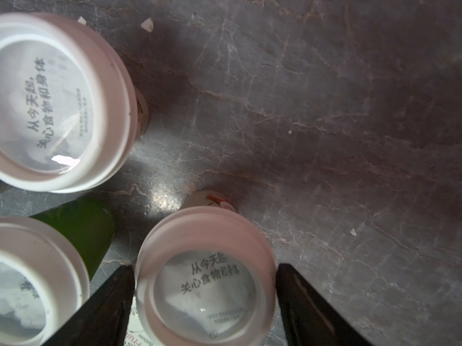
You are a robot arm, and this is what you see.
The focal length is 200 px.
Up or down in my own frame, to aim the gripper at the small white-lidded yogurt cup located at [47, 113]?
up
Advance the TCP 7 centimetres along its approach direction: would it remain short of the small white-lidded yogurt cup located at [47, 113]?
no
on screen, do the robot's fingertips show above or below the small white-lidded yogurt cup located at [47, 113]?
below
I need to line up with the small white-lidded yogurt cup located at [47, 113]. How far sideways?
2.9 inches to the left
